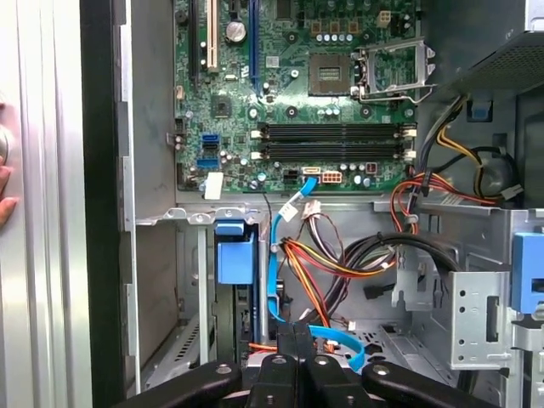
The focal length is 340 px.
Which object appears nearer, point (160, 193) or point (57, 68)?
point (160, 193)

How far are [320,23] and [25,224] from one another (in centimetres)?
39.0

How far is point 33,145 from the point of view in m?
0.37

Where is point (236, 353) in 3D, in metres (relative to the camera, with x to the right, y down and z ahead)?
(-0.023, 0.094, 0.217)

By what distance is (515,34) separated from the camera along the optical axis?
0.674 feet

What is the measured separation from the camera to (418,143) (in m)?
0.35

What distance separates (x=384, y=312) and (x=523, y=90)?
0.847 feet

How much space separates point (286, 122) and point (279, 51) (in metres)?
0.07

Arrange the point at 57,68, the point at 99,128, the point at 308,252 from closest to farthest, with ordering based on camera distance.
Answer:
the point at 99,128 < the point at 308,252 < the point at 57,68

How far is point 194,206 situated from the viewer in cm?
36.0

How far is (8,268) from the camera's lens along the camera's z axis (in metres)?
0.38

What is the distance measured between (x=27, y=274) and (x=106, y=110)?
296 millimetres

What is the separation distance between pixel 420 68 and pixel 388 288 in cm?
22.3

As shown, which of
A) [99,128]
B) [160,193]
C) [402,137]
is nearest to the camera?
[99,128]

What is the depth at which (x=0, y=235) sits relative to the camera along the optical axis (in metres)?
0.38

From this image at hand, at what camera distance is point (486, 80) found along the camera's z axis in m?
0.28

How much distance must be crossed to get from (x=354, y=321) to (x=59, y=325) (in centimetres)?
33.8

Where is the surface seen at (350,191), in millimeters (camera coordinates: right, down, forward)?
(81, -17, 347)

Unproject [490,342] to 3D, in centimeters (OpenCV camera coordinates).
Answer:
(13.3, 8.2, 20.3)

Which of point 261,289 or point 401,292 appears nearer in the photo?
point 261,289

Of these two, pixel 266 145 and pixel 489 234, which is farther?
pixel 266 145

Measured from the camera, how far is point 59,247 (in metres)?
0.38

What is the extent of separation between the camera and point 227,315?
21.6 cm
